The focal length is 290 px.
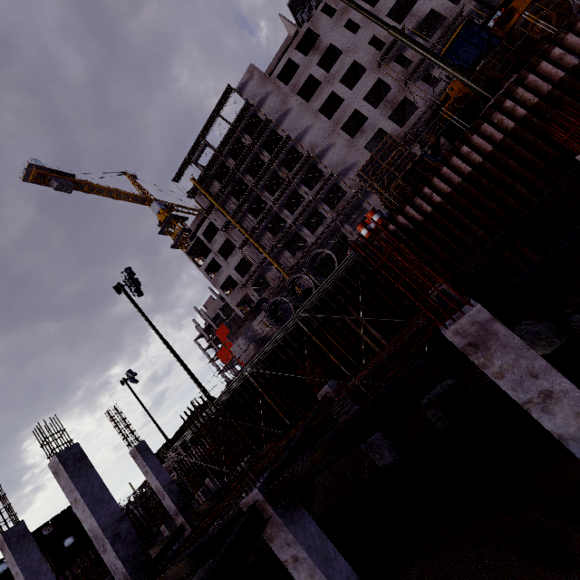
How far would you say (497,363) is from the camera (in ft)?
12.5

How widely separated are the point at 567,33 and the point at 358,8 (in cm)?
836

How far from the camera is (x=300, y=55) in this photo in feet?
124

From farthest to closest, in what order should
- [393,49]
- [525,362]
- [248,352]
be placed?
[393,49] > [248,352] > [525,362]

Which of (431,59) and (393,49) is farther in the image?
(393,49)

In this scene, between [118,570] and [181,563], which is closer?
[181,563]

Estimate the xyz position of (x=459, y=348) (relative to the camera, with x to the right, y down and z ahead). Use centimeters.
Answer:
(231, 80, 396)

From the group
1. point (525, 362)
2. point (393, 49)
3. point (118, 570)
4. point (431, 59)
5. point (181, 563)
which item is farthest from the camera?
point (393, 49)

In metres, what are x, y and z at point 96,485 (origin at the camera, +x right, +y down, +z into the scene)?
(-5.37, 5.42, 8.05)

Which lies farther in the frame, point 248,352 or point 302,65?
point 302,65

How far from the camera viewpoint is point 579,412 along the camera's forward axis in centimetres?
352

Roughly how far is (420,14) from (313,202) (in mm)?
22960

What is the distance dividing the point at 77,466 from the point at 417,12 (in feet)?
156

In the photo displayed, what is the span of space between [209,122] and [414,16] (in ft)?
92.8

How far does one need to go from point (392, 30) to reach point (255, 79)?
34054 mm

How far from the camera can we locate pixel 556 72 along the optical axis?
1038cm

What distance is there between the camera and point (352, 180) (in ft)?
120

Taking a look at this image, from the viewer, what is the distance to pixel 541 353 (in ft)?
28.3

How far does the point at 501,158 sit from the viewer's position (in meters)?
11.2

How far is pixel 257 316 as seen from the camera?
1981 cm

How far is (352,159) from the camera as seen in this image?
119ft

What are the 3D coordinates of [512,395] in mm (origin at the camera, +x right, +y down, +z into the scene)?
(2887, 1370, 3764)

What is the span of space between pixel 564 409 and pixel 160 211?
232 ft
